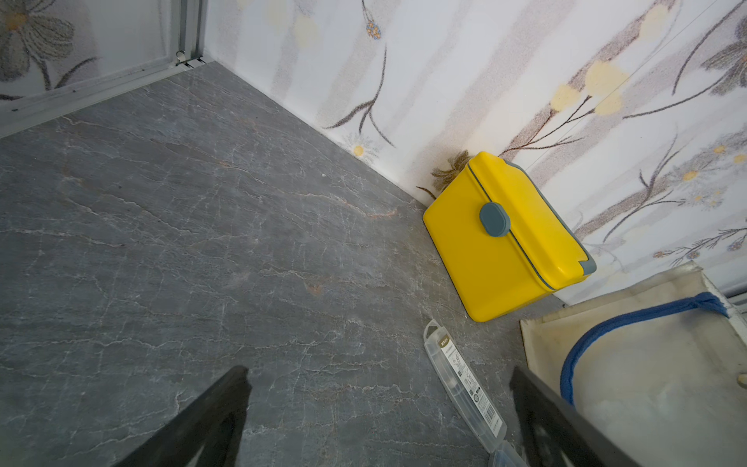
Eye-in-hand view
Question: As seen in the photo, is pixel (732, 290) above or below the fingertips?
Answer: Pixel (732, 290) appears above the fingertips in the photo.

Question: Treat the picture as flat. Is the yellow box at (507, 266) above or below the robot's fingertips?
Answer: In the picture, the yellow box at (507, 266) is above the robot's fingertips.

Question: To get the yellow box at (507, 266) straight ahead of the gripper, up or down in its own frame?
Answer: Shift down.

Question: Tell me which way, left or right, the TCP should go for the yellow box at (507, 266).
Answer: Confirmed: right.

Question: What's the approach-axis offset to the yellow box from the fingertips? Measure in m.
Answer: It's 0.230m.

